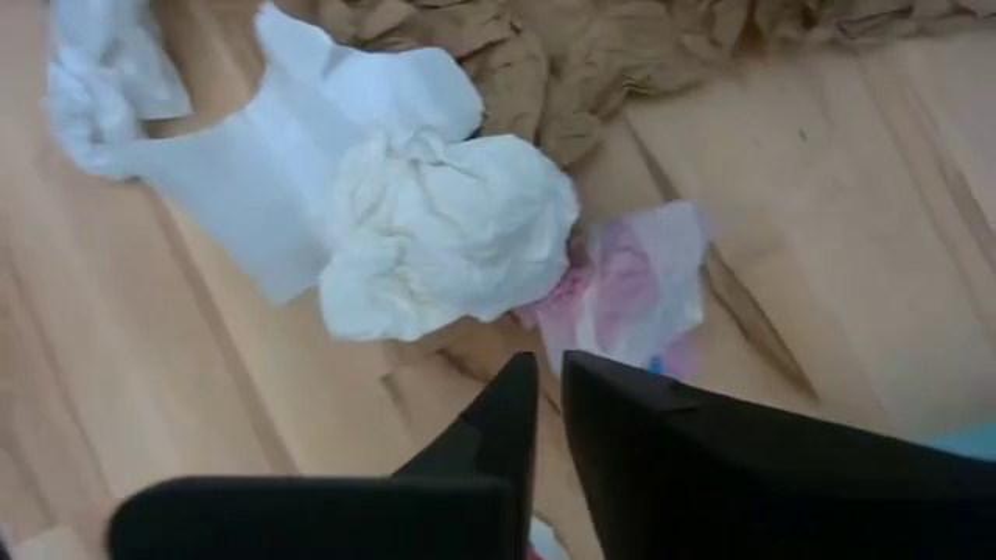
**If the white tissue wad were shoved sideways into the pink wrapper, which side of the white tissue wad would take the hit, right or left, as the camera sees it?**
right

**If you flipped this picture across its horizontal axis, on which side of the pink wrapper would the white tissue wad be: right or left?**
left

